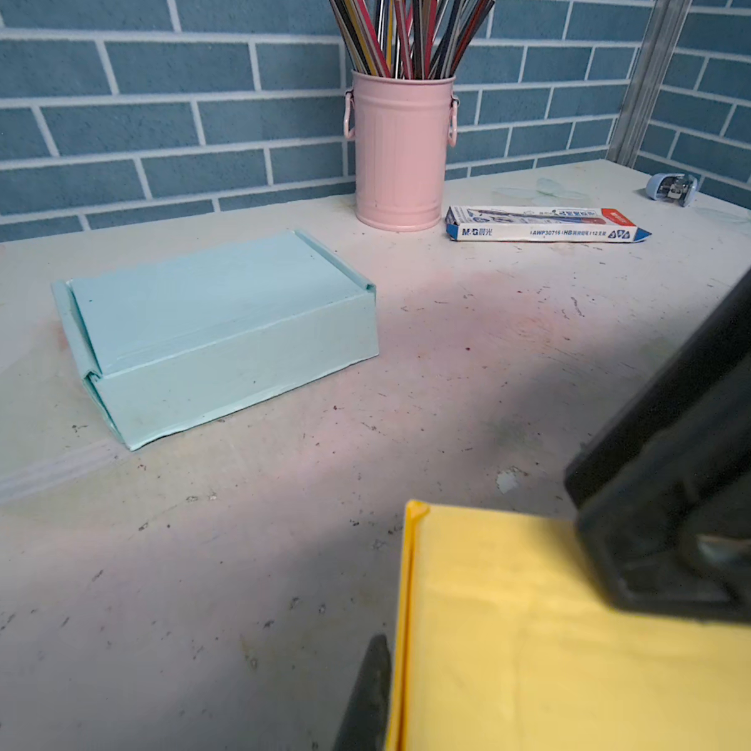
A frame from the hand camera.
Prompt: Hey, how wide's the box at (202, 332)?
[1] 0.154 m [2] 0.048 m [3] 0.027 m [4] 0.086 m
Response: 1

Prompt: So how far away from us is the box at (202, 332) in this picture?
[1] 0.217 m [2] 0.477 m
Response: 1

